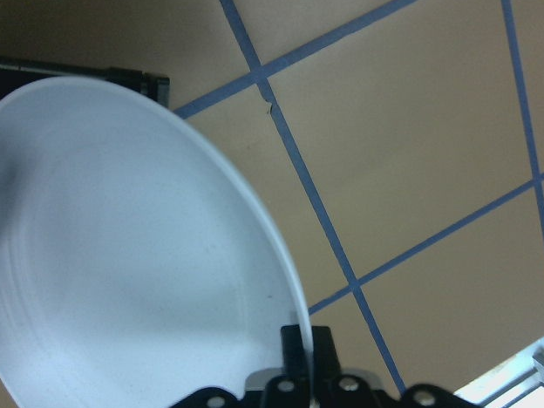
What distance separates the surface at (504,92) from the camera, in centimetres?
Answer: 39.4 centimetres, roughly.
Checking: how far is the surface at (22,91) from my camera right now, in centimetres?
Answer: It's 16.7 centimetres away.
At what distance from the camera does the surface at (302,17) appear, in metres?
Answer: Roughly 0.322 metres.
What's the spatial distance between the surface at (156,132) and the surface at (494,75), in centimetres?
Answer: Roughly 35.3 centimetres in a straight line.
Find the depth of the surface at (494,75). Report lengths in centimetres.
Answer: The camera is 38.5 centimetres from the surface at (494,75).
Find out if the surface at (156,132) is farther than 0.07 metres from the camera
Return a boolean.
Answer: true
